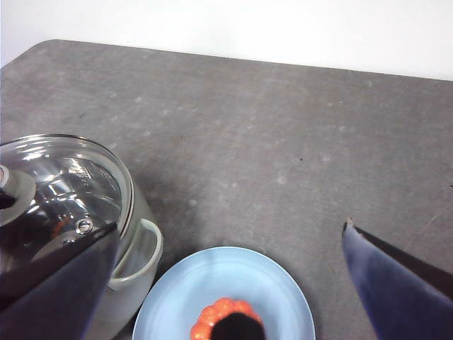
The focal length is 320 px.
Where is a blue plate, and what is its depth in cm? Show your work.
Pixel: (235, 273)
Edges: (148, 293), (302, 293)
Apparent size = 302 - 148 = 154 px
True size ≈ 18.1 cm
Depth = focal length · true size / apparent size = 320 · 18.1 / 154 = 37.6 cm
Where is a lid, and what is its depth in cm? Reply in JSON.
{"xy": [66, 188], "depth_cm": 42.5}
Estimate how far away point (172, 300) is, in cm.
39.1
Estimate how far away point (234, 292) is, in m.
0.40
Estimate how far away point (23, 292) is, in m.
0.08
